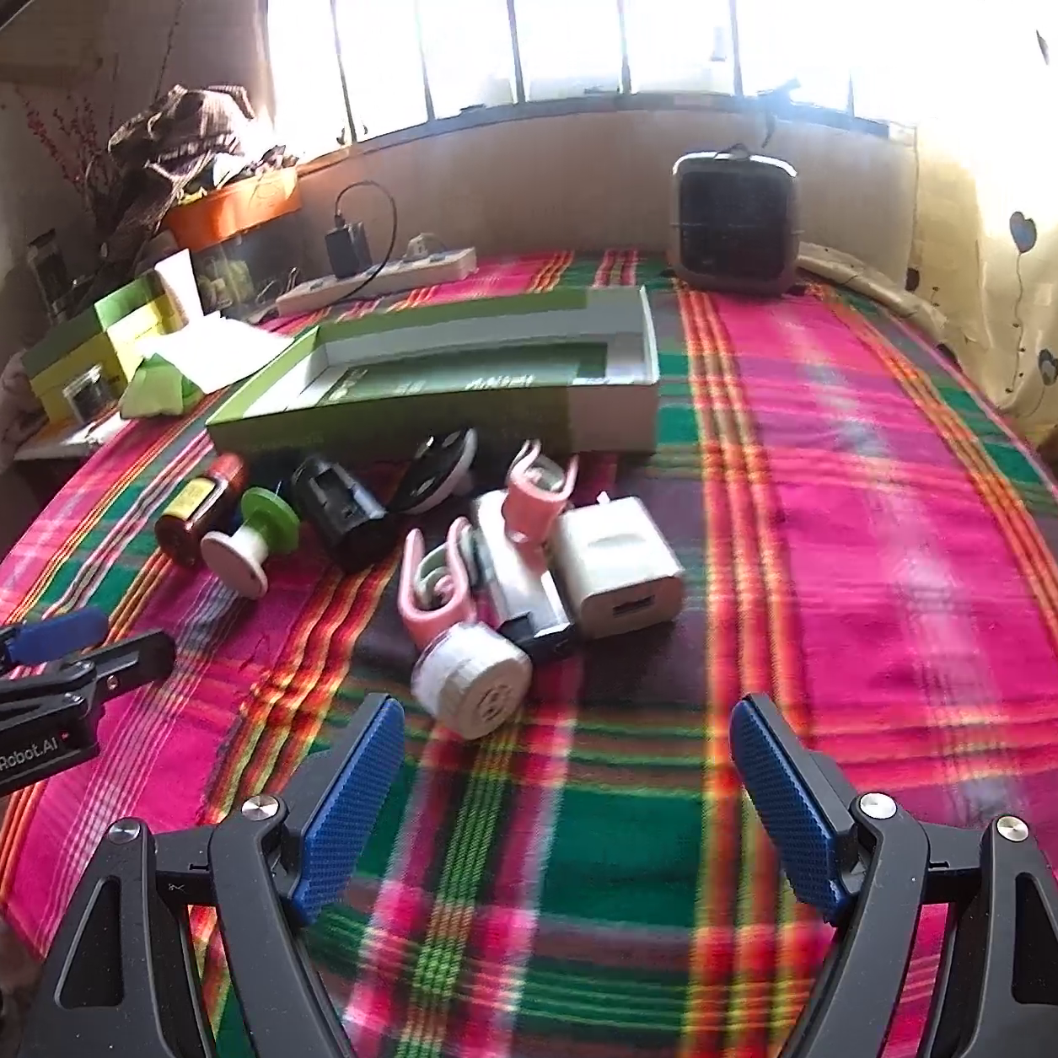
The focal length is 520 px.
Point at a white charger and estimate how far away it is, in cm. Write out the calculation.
Location: (615, 565)
Edge pixels: (563, 589), (667, 544)
Size in the image = √((667 - 563)² + (589 - 544)²) = 113 px
Physical size ≈ 3.5 cm
Distance = focal length · physical size / size in the image = 520 · 3.5 / 113 = 16.1 cm
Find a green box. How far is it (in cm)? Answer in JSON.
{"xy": [555, 394], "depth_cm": 20.8}
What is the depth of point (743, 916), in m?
0.10
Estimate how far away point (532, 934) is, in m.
0.10
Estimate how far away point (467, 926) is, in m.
0.10
